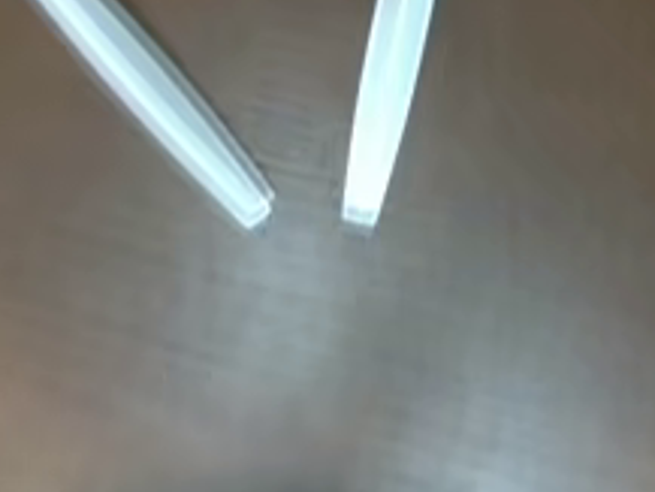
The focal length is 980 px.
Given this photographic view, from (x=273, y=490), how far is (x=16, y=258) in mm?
84

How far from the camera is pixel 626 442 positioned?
9.07 inches

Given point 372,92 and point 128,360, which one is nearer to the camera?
point 372,92

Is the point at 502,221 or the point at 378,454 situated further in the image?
the point at 378,454

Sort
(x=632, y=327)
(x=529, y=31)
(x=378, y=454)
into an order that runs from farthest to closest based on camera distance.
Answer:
1. (x=378, y=454)
2. (x=632, y=327)
3. (x=529, y=31)

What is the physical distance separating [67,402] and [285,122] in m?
0.091

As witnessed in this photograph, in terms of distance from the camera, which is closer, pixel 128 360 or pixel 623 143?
pixel 623 143

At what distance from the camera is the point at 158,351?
9.35 inches

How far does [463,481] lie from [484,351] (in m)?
0.035

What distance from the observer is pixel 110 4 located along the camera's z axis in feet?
0.682

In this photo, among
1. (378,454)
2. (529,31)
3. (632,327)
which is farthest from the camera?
(378,454)

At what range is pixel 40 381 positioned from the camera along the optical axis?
0.803ft

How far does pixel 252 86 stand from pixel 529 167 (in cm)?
6.3

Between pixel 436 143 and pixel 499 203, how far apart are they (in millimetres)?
19

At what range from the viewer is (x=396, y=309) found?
22.6 cm

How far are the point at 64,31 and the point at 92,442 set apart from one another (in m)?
0.102

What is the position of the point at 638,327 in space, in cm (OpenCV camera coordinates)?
(7.0, 1.8, 22.0)

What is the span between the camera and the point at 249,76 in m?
0.211

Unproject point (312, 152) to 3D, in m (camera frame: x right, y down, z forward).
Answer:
(-0.003, -0.021, 0.215)

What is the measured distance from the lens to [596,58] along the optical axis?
200mm

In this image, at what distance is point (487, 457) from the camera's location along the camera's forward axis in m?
0.237

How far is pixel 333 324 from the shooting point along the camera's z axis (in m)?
0.229

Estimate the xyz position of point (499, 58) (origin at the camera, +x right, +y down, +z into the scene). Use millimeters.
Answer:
(36, -39, 202)
